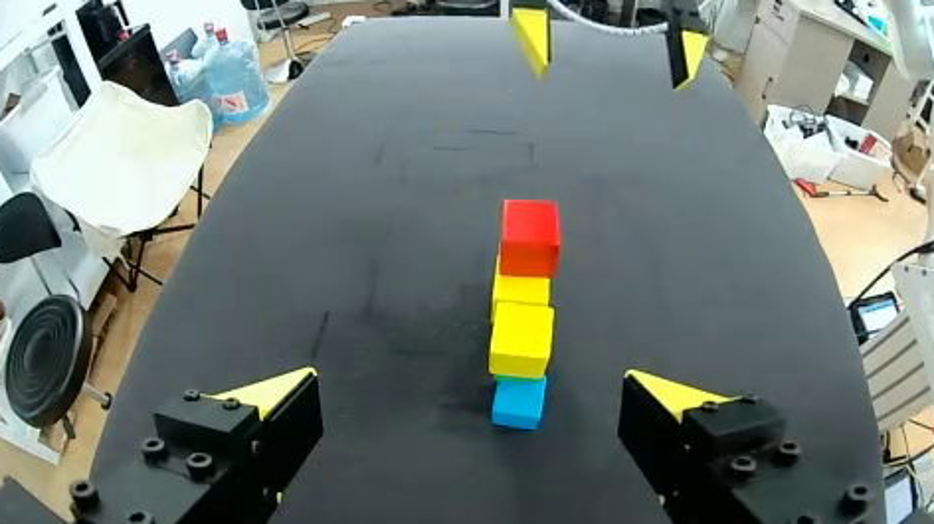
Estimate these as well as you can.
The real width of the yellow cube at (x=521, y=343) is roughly 30 mm.
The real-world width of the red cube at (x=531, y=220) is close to 30 mm.
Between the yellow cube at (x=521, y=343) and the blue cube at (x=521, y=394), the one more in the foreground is the yellow cube.
